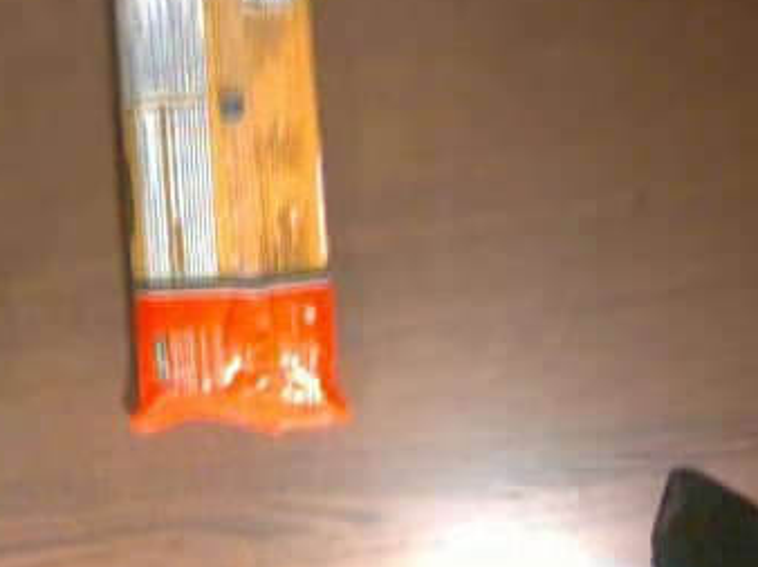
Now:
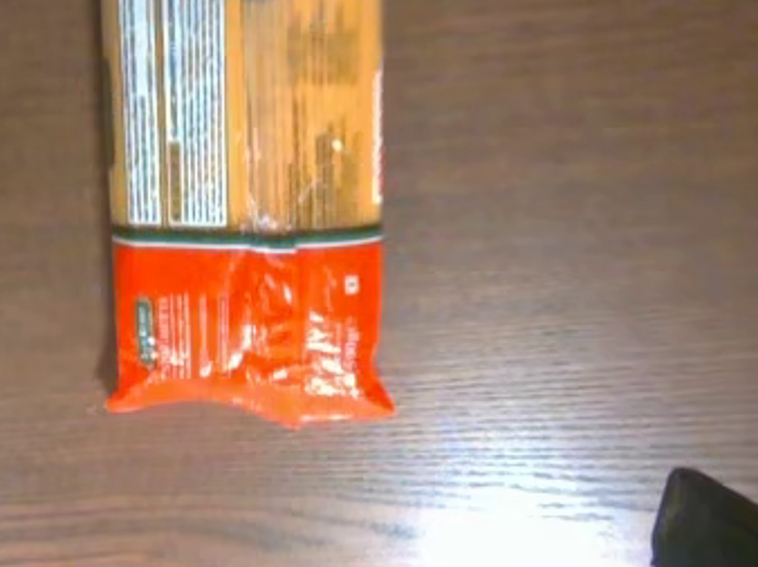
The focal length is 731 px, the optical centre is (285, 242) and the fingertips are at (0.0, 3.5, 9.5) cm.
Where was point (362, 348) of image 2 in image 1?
[322, 363]
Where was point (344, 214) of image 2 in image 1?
[301, 262]
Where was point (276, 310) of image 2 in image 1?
[257, 336]
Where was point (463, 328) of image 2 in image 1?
[397, 347]
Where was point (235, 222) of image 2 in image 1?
[223, 272]
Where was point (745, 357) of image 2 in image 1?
[606, 358]
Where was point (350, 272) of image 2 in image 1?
[309, 304]
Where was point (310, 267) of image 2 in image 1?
[279, 302]
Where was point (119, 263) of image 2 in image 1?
[140, 309]
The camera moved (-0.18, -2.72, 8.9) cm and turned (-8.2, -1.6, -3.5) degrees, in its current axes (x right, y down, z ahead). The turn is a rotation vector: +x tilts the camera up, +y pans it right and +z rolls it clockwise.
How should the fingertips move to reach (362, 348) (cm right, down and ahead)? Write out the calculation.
In image 1: (322, 363)
Lens distortion: small
Without the rotation = (322, 363) rotated by (8.2, 1.6, 3.5) degrees = (338, 260)
Shift in y = 260 - 348 = -88 px
Pixels from centre = 260 - 242 = 18 px
Depth = (focal length · move down - pixels from centre · move ahead) / shift = (731 · (-2.72) - 18 · 8.9) / (-88) = (-1988.32 - 160.2) / (-88) = -2148.52 / (-88) = 24.4 cm
Right of the camera = (x - centre x) · depth / focal length = (362 - 285) · 24.4 / 731 = 2.6 cm
Down from the camera = (y - centre y) · depth / focal length = (348 - 242) · 24.4 / 731 = 3.5 cm
Offset = (right, down, depth) - fingertips = (2.6, 3.5, 24.4) - (0.0, 3.5, 9.5) = (2.6, 0.0, 14.9) cm
Between the fingers? no
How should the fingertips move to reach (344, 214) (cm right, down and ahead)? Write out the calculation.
In image 1: (301, 262)
Lens distortion: small
Without the rotation = (301, 262) rotated by (8.2, 1.6, 3.5) degrees = (324, 159)
Shift in y = 159 - 214 = -55 px
Pixels from centre = 159 - 242 = -83 px
Depth = (focal length · move down - pixels from centre · move ahead) / shift = (731 · (-2.72) - (-83) · 8.9) / (-55) = (-1988.32 - (-738.7)) / (-55) = -1249.62 / (-55) = 22.7 cm
Right of the camera = (x - centre x) · depth / focal length = (344 - 285) · 22.7 / 731 = 1.8 cm
Down from the camera = (y - centre y) · depth / focal length = (214 - 242) · 22.7 / 731 = -0.9 cm
Offset = (right, down, depth) - fingertips = (1.8, -0.9, 22.7) - (0.0, 3.5, 9.5) = (1.8, -4.4, 13.2) cm
Between the fingers? no
